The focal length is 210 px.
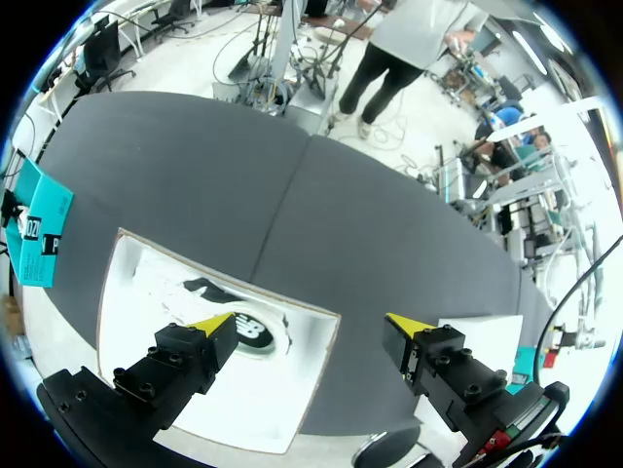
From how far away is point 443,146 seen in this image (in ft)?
5.811

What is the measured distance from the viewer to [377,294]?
412 millimetres

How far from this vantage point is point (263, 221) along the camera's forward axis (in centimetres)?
38.2

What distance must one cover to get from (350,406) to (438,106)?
10.551 ft

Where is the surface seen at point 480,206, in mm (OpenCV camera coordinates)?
(1348, -272, 1233)

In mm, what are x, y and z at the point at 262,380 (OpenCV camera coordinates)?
(-96, 267, 316)

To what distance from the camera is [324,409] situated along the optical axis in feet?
1.095

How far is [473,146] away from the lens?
119.4cm

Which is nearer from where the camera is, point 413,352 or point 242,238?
point 413,352

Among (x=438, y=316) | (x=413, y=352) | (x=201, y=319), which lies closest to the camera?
(x=413, y=352)

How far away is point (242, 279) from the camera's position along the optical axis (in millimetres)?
352

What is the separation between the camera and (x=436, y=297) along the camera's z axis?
453mm

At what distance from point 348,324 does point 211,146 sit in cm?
47.6

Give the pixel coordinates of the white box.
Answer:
(121, 262)

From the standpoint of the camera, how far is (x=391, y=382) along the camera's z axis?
381 mm

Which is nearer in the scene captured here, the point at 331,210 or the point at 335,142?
the point at 331,210

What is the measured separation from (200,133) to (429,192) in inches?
24.62

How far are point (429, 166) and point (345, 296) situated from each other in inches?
70.60
